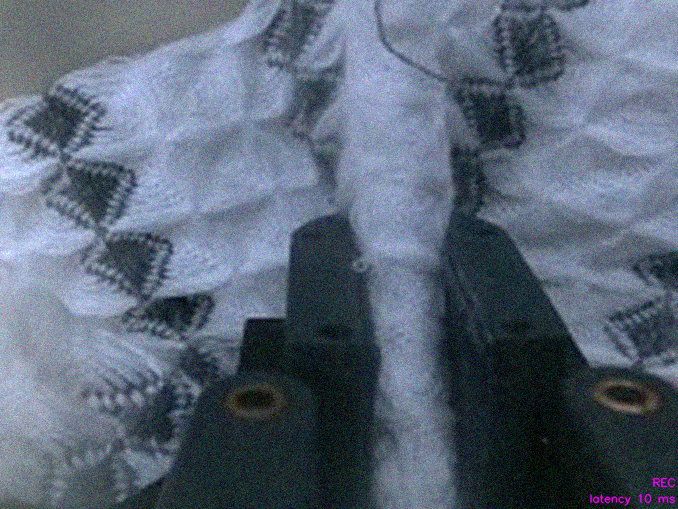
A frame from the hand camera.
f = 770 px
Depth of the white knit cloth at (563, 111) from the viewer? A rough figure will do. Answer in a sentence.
The distance from the camera to the white knit cloth at (563, 111) is 98 mm.

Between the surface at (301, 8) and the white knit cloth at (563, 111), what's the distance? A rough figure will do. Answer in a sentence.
The white knit cloth at (563, 111) lies at a distance from the surface at (301, 8) of about 36 mm.

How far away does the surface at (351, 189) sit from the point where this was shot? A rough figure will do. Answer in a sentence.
In camera coordinates, the surface at (351, 189) has a depth of 96 mm.

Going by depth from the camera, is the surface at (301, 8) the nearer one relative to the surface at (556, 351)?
no

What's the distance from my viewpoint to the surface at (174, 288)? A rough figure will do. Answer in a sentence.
The camera depth at the surface at (174, 288) is 99 mm.

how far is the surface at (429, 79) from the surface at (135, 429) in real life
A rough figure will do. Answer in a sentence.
The surface at (135, 429) and the surface at (429, 79) sit about 57 mm from each other.

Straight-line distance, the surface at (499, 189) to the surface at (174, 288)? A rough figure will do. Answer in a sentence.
As the crow flies, the surface at (499, 189) to the surface at (174, 288) is 44 mm.

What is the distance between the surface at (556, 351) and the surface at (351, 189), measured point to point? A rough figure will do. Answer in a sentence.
The surface at (351, 189) lies at a distance from the surface at (556, 351) of about 34 mm.

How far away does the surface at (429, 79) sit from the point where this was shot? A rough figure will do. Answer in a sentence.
The estimated depth of the surface at (429, 79) from the camera is 96 mm.

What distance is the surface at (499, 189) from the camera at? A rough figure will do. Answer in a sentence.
The surface at (499, 189) appears at a camera distance of 99 mm.

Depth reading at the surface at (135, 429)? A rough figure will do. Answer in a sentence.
The camera sees the surface at (135, 429) at a depth of 95 mm.

